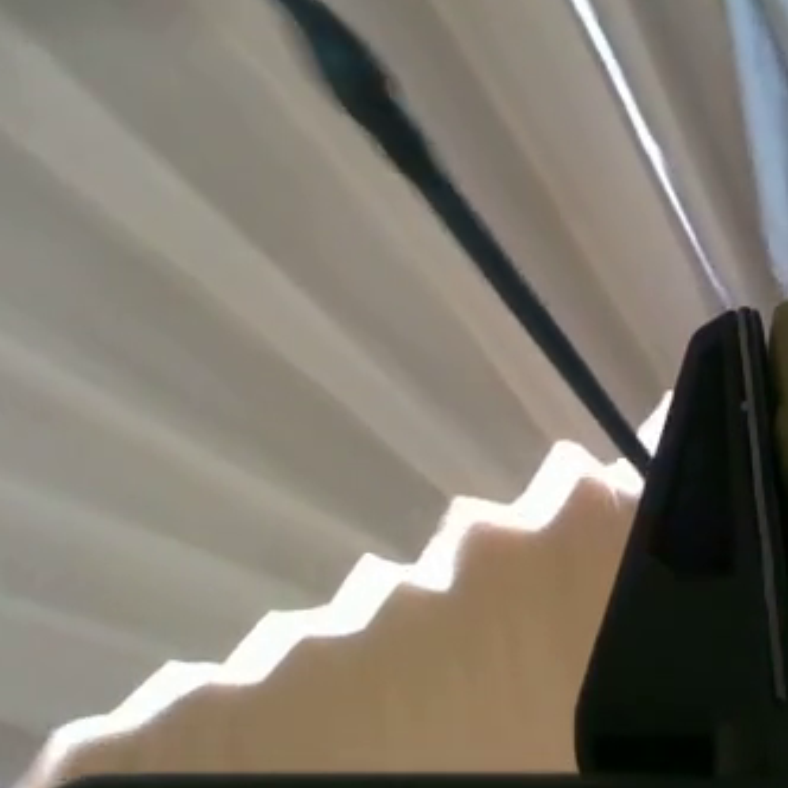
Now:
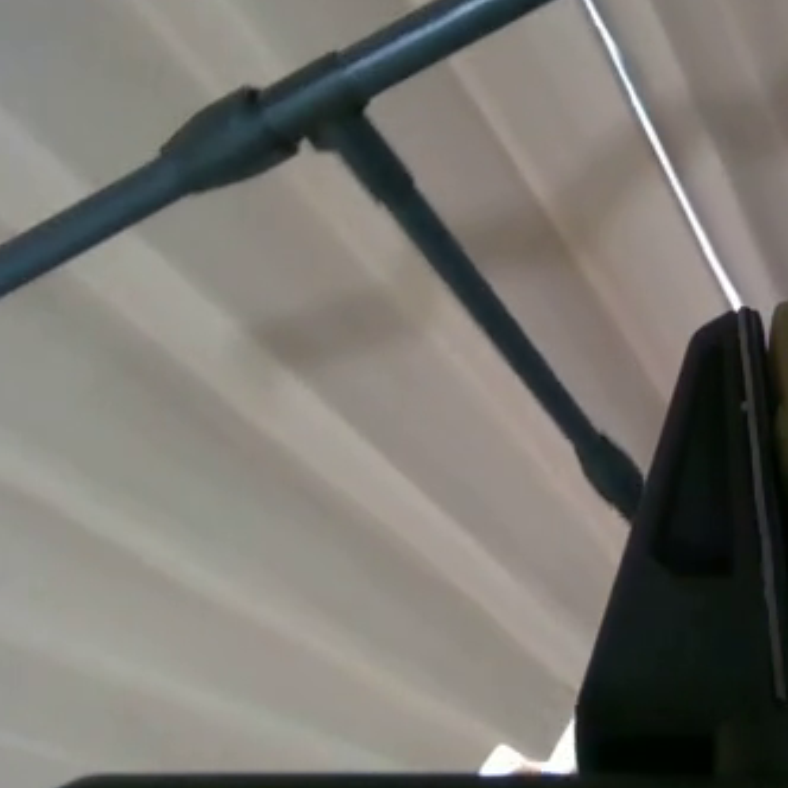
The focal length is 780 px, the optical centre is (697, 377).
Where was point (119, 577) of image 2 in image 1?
out of view
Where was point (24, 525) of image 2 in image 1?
out of view
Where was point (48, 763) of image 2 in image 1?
out of view
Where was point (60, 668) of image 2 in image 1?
out of view
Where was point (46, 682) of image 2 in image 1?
out of view
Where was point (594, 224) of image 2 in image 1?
out of view
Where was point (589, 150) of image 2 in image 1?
out of view
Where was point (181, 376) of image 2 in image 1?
out of view
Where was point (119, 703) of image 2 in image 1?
out of view
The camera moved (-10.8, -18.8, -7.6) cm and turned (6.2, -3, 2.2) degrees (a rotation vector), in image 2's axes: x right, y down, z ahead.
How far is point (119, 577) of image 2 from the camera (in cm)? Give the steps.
Same point in image 1: out of view, so can't triangulate
Estimated depth ≈ 83.1 cm
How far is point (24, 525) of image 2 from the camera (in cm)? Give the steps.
Same point in image 1: out of view, so can't triangulate
Estimated depth ≈ 75.8 cm
